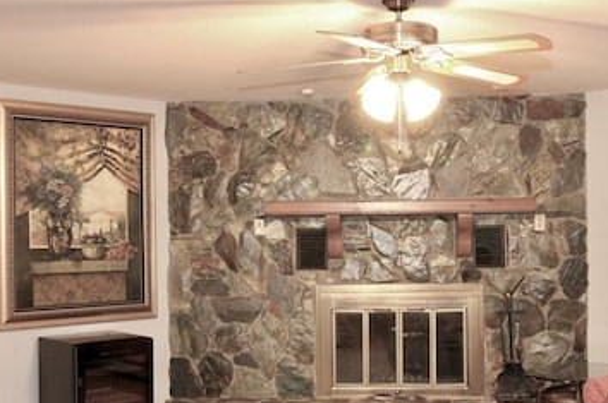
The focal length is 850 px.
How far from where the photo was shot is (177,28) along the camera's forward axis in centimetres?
388

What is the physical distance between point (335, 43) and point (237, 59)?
0.61m

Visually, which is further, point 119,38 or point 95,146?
point 95,146

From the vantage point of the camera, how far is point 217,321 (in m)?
5.98

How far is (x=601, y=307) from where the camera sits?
5.58 m

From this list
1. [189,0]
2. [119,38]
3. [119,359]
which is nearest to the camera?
[189,0]

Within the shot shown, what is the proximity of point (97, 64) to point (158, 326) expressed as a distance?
207cm

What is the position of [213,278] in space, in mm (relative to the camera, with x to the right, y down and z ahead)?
(-632, 545, 5992)

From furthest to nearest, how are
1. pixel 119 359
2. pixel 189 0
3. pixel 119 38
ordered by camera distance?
pixel 119 359 > pixel 119 38 > pixel 189 0

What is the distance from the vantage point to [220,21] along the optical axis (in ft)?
12.3

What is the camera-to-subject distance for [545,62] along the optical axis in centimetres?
468

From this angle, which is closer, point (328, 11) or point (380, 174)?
point (328, 11)

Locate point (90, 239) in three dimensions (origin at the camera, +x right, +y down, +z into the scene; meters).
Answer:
(-1.39, 0.25, 5.60)

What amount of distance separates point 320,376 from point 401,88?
3.07 m

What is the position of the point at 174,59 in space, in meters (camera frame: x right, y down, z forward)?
(-0.68, -0.74, 4.54)

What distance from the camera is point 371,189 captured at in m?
5.88

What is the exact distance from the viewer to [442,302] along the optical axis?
5750mm

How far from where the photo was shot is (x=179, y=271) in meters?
6.03

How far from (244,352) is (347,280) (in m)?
0.88

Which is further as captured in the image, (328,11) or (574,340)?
(574,340)

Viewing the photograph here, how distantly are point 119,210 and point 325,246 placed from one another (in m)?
1.41

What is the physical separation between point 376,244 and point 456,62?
2681mm

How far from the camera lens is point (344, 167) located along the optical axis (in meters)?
5.90
